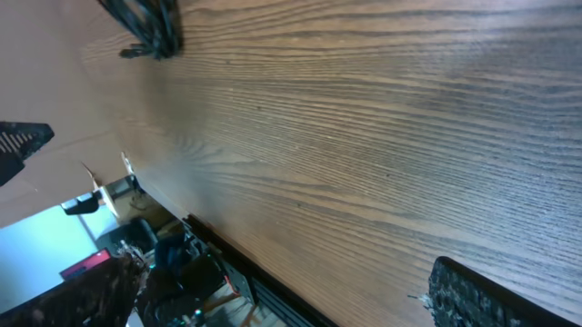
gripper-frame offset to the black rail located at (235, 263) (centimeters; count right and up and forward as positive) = -8.7, -27.7, 29.4
